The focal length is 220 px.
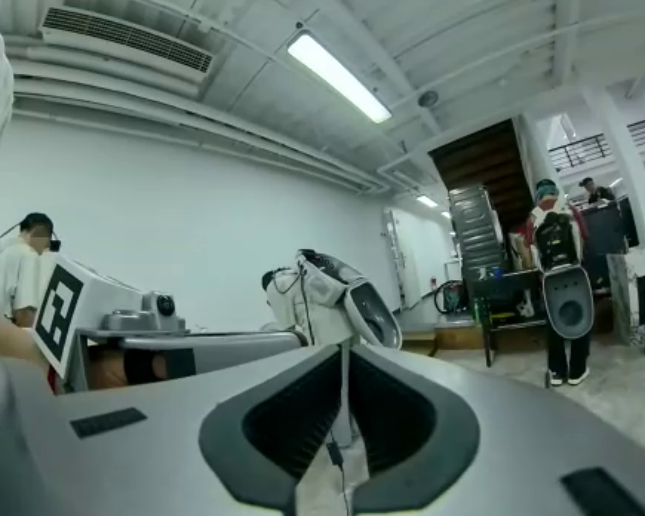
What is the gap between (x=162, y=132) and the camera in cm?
163.1

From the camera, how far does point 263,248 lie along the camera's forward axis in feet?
7.631

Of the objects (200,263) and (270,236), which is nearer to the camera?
(200,263)

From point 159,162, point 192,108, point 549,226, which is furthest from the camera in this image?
point 159,162

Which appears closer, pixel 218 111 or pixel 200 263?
pixel 218 111

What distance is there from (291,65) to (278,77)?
0.184 metres

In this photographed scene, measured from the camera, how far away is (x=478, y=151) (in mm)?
2581

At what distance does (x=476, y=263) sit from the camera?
2371 millimetres

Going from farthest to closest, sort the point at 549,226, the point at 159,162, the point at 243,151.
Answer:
the point at 243,151, the point at 159,162, the point at 549,226

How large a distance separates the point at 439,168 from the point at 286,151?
2.366 metres

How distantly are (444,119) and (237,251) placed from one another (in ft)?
9.670

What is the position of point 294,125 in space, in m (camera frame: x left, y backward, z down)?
(0.348, -2.278, -1.501)

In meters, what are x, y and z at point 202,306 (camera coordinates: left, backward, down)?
(1.029, -1.819, 0.424)

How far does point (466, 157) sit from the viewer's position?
8.953 ft

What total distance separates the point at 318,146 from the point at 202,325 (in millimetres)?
2440

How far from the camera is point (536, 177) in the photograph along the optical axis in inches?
87.01

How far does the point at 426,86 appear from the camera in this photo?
1.578 meters

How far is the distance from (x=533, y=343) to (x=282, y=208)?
10.392 feet

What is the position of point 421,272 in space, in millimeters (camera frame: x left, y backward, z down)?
(-2314, -4914, 364)

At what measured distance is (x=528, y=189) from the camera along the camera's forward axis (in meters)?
2.801

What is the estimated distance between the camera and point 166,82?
3.855 ft

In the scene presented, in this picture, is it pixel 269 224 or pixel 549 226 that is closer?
pixel 549 226

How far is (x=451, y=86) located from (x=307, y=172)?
1.990 meters
